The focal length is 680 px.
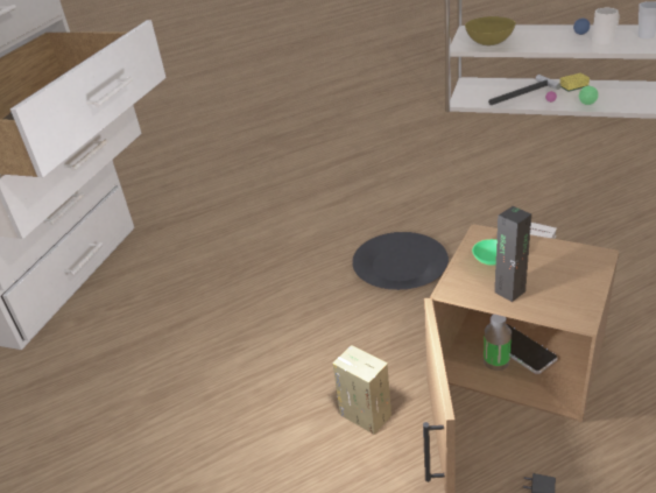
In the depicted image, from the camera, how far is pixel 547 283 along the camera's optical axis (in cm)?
132.8

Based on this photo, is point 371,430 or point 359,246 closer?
point 371,430

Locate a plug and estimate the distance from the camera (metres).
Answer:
(542, 485), 1.218 metres

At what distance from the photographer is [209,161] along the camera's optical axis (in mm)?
2412

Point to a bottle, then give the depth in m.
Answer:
(496, 344), 1.418 m

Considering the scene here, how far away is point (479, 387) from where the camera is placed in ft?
4.692

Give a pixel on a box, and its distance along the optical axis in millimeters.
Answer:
(512, 253), 1233 millimeters

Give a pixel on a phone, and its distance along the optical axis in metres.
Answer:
(530,352), 1.484 metres

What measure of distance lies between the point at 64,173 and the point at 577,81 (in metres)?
1.853

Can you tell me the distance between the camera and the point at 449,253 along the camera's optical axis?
1828 millimetres

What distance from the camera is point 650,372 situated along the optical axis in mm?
1421

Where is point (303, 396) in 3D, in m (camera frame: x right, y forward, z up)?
(-0.053, 1.471, -0.325)

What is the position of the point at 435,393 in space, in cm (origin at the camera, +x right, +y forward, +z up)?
(20.1, 127.2, -27.5)

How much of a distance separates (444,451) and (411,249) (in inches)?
29.98

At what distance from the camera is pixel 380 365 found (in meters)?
1.309

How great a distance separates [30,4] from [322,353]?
106.6 centimetres

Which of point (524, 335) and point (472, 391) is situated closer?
point (472, 391)

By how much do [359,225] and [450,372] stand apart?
2.079ft

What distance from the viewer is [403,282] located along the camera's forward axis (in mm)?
1737

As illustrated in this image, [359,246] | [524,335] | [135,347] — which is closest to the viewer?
[524,335]

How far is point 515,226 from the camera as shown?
47.06 inches
